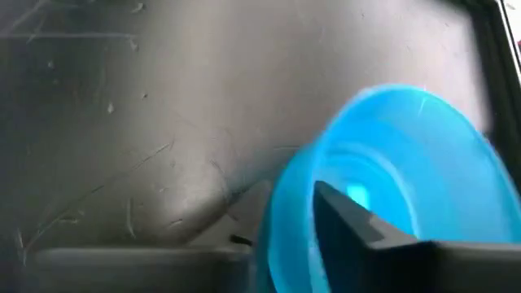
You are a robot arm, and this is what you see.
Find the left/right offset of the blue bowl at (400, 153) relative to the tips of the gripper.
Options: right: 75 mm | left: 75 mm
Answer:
right: 75 mm
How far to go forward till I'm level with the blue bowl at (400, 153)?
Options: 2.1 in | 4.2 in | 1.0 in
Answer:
2.1 in
